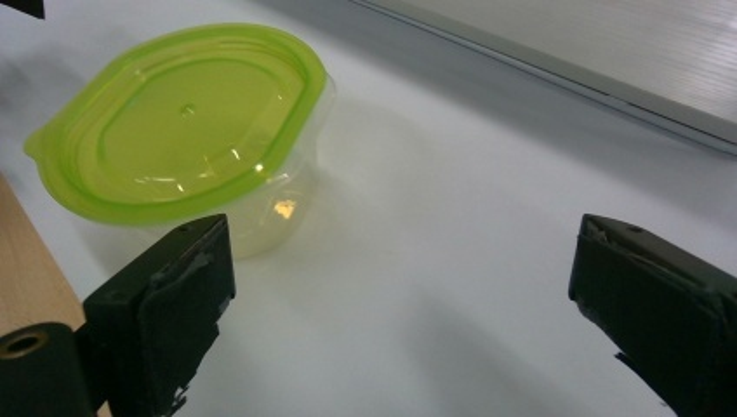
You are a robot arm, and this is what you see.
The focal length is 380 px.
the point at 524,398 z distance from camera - 0.133 m
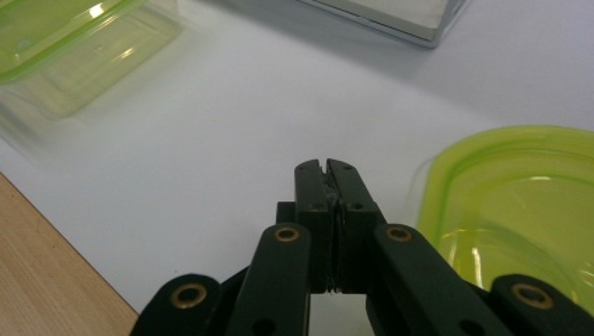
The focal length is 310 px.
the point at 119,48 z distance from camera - 0.256 m
